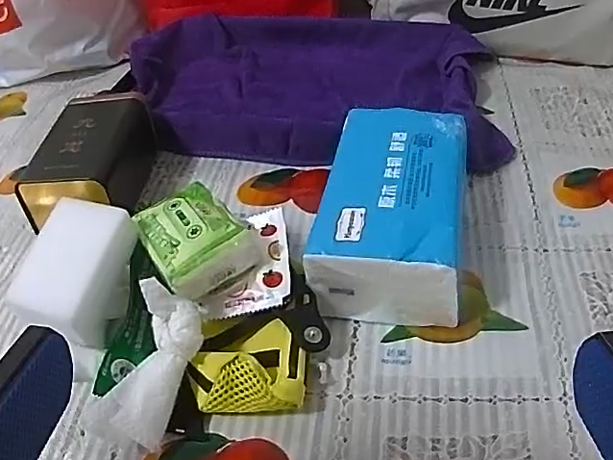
### To approach the green tissue pack at column 198, row 242, should a gripper at the image's centre head right or left in the picture?
Left.

### If a card slides sideways across the lens and the green tissue pack at column 198, row 242 is still visible after the white sponge block at column 73, row 268 is hidden, which side did the card come from, right or left?
Left.

### To tow the knotted white plastic bag at column 158, row 367 closer to the centre of the photo, which side of it should the rope be tied to, left or right?
Right.

